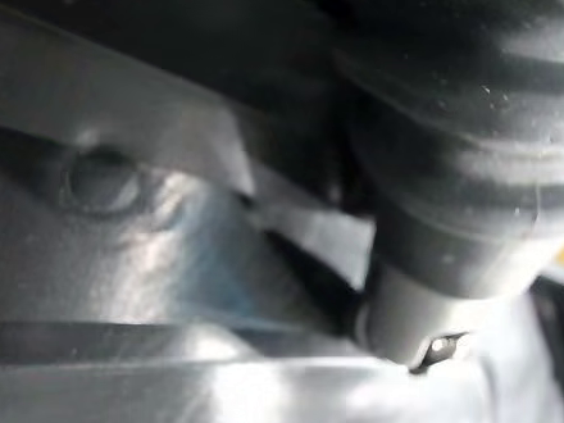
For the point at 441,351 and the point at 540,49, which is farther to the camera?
the point at 441,351

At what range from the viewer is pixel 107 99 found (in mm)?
86

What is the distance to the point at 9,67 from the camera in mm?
80

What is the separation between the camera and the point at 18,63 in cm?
8.0

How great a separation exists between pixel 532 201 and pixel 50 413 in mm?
99

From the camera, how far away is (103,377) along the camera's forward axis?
0.082 metres

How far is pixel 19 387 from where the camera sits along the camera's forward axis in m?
0.079

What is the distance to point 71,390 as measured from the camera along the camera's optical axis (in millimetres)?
80

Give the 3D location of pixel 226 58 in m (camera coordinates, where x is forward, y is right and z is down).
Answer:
(0.089, -0.013, -0.035)

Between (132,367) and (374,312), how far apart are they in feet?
0.181

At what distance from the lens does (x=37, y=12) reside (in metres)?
0.078

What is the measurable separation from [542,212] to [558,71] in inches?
0.81

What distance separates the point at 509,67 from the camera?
59 mm

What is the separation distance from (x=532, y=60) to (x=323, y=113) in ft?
0.152

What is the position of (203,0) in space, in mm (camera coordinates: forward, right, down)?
(85, -17, -45)

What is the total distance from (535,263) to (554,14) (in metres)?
0.036

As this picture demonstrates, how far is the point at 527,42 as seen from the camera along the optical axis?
0.057 m

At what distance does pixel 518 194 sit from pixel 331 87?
49 mm

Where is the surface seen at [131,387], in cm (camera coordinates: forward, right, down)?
(8.4, -3.3, 3.9)
